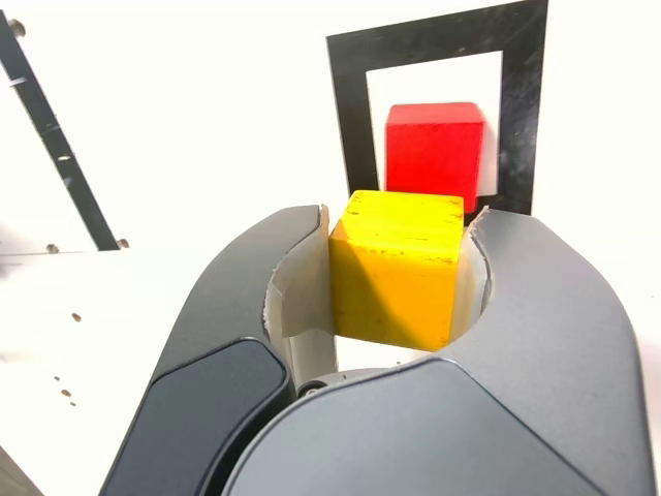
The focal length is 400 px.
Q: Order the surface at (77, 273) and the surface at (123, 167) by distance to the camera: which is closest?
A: the surface at (123, 167)
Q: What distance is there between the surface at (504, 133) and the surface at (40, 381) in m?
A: approximately 0.461 m
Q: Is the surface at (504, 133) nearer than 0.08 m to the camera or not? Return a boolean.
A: false
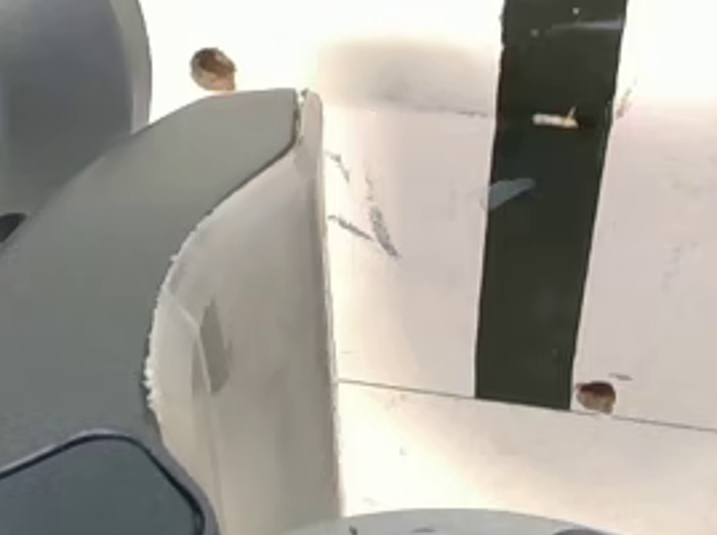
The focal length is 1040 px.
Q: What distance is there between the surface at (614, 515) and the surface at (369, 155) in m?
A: approximately 0.106 m
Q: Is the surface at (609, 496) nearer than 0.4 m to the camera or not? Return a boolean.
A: true
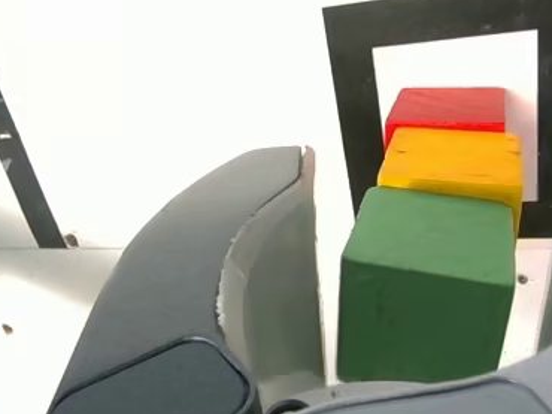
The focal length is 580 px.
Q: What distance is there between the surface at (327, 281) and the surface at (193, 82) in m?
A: approximately 0.114 m
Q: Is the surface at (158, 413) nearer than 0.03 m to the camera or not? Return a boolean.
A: false
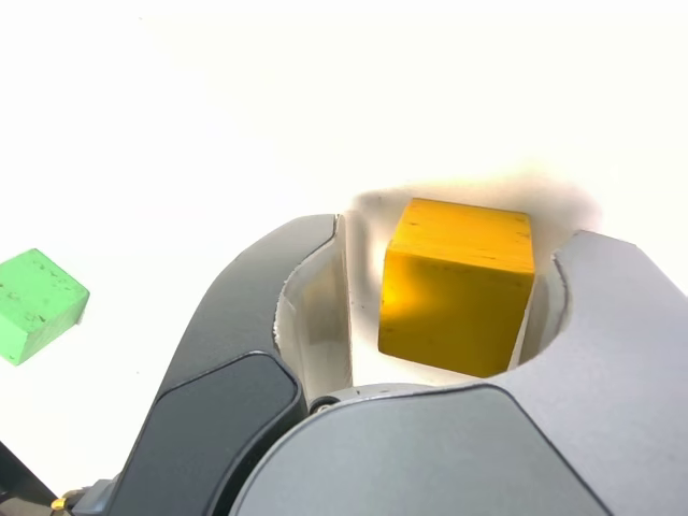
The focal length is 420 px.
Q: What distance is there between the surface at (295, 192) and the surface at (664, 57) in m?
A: approximately 0.121 m
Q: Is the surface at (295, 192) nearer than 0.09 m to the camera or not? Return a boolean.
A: false
